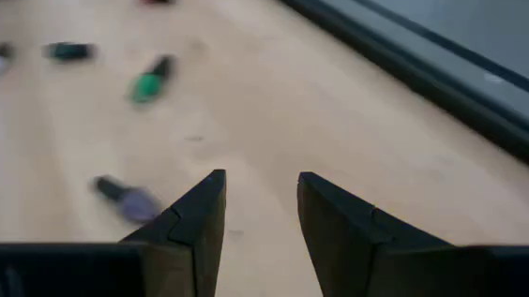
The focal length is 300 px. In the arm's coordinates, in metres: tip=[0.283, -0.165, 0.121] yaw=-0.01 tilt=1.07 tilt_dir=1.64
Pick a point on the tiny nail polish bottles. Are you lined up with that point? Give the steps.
Tiny nail polish bottles: pixel (151, 81)
Going straight down, the gripper lands at: (274, 273)
Gap right in the image ≈ -0.105 m
Gap up in the image ≈ 0.179 m
Image right, in the arm's axes = (cos(yaw), sin(yaw)) = (cos(-0.01), sin(-0.01)) = (1.000, -0.010)
Image up, in the arm's axes = (-sin(yaw), cos(yaw)) = (0.010, 1.000)
Move = gap right × image right + gap up × image up = -0.105 × (1.000, -0.010) + 0.179 × (0.010, 1.000) = (-0.103, 0.180) m
New position = tip + move = (0.283, -0.165) + (-0.103, 0.180) = (0.180, 0.015) m
Distance to move = √((-0.103)² + 0.180²) = 0.207 m
Lined up (within 0.02 m)? 0.207 ≥ 0.02, so no
